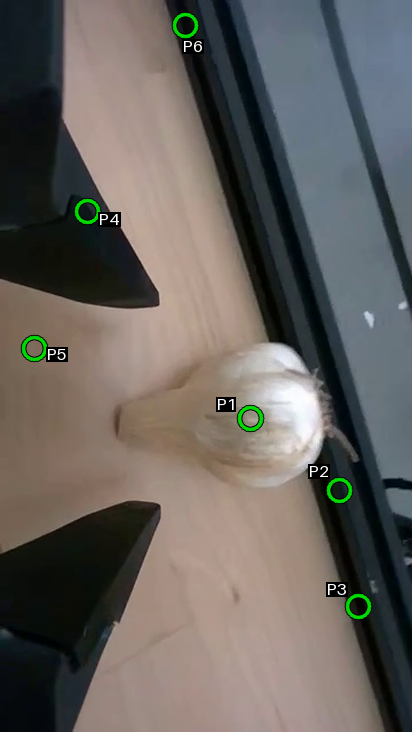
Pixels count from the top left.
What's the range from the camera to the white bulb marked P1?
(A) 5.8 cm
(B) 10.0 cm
(B) 10.0 cm
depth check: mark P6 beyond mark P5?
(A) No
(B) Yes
(B) Yes
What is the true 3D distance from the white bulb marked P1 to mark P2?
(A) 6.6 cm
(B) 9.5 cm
(A) 6.6 cm
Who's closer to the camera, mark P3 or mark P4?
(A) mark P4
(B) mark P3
(A) mark P4
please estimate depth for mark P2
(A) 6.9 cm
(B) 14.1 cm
(B) 14.1 cm
